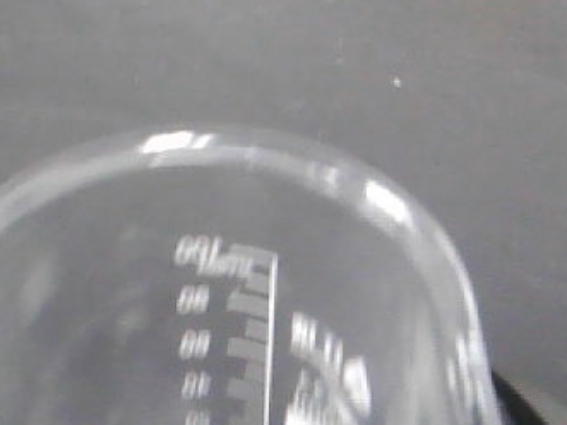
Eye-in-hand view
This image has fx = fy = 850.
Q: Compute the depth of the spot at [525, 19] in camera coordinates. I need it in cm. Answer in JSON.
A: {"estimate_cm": 32.0}
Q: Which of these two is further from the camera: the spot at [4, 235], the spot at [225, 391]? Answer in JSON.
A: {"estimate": "spot at [225, 391]"}
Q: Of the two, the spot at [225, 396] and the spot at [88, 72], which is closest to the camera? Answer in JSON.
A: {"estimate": "spot at [225, 396]"}
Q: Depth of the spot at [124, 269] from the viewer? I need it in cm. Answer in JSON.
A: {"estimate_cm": 12.3}
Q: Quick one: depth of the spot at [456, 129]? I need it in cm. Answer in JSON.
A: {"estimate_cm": 26.9}
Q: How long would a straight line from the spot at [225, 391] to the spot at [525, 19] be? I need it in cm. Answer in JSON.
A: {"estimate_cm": 22.9}
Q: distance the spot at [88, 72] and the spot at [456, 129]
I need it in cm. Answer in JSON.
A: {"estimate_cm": 12.2}
